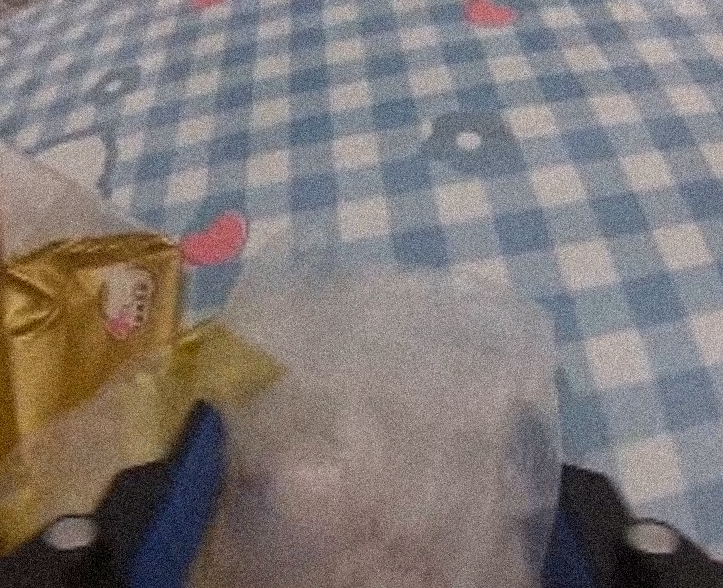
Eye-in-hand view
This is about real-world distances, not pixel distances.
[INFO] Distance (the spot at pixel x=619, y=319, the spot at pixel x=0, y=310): 0.171 m.
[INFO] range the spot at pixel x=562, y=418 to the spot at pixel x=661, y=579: 0.074 m.
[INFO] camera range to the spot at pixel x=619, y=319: 0.150 m.
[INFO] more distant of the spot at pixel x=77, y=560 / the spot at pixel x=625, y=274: The spot at pixel x=625, y=274.
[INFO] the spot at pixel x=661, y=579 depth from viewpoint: 0.066 m.
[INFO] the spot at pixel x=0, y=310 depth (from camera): 0.154 m.
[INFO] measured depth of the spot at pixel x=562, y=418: 0.139 m.
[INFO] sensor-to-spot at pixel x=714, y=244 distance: 0.155 m.
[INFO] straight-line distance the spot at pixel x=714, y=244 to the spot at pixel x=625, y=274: 0.031 m.
